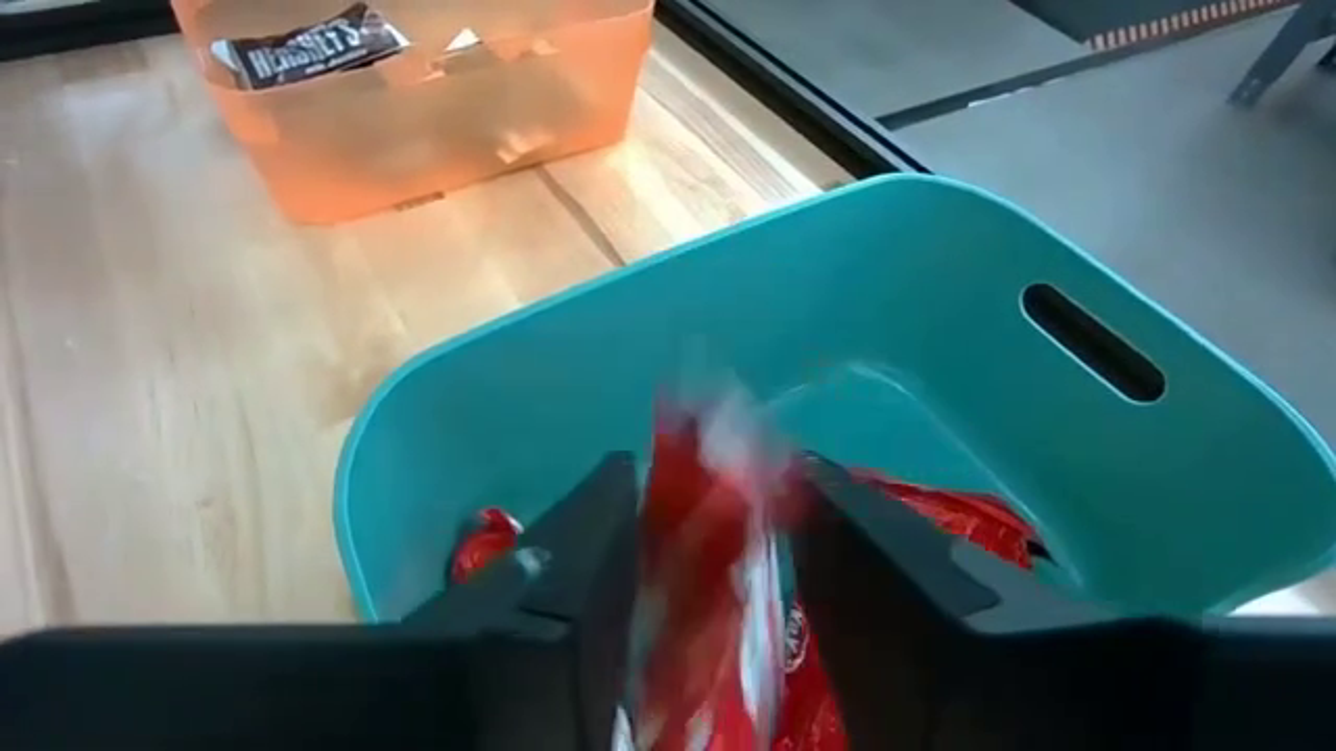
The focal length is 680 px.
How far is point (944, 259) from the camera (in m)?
0.22
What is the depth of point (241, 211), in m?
0.29
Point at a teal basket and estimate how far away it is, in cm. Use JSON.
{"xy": [982, 447], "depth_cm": 23.7}
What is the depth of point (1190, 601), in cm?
16.7
